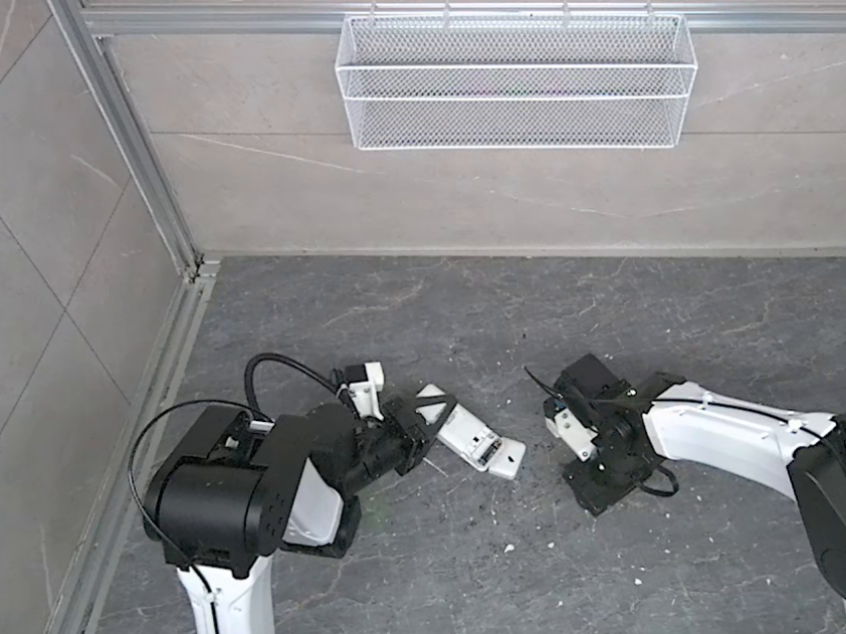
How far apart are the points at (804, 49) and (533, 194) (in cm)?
43.6
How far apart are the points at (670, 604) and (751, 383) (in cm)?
35.5
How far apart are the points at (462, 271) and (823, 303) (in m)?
0.584
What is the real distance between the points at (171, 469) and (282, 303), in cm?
62.2
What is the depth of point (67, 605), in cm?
91.4
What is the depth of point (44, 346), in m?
0.896
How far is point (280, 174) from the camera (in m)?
1.139
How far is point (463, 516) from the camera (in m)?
0.937
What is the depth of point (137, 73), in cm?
100.8
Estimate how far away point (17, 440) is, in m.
0.812
